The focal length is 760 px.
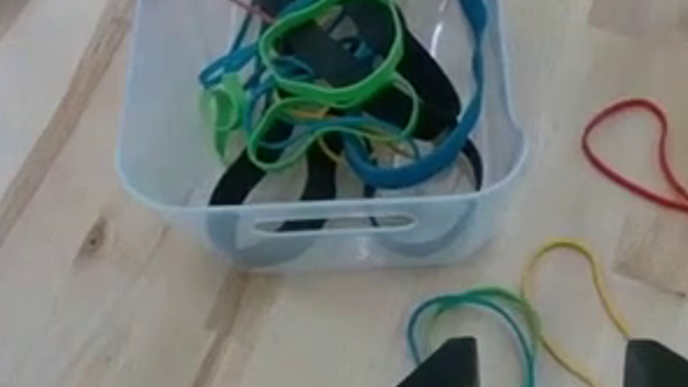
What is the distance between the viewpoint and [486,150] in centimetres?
33.9

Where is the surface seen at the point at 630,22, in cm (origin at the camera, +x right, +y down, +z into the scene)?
(14.2, -8.5, 36.0)

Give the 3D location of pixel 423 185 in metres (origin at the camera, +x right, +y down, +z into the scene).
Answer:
(0.035, -0.003, 0.328)

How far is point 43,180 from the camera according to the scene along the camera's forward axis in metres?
0.364

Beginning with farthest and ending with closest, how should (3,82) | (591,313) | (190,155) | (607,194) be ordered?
1. (3,82)
2. (190,155)
3. (607,194)
4. (591,313)

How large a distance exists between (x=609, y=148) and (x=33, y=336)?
258mm

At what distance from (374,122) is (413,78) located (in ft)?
0.093

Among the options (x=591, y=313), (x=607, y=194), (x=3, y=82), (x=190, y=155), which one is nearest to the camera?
(x=591, y=313)

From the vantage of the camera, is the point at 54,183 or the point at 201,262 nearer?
the point at 201,262

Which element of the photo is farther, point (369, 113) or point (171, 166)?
point (171, 166)

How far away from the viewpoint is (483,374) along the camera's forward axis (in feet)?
0.973

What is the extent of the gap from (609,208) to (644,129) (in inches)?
1.77

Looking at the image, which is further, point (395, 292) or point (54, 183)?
point (54, 183)

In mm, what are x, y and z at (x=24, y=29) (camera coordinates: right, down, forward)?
(-150, -78, 402)

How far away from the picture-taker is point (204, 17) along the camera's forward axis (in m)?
0.391

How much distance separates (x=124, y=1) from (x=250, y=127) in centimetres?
12.3

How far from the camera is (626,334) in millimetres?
293

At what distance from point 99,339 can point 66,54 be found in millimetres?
144

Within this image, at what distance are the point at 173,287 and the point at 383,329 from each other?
9.0 cm

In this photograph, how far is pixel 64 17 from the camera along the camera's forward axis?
40.3 centimetres

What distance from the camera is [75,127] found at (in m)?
0.374

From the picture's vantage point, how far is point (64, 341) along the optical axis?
329 mm

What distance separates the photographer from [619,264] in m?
0.308
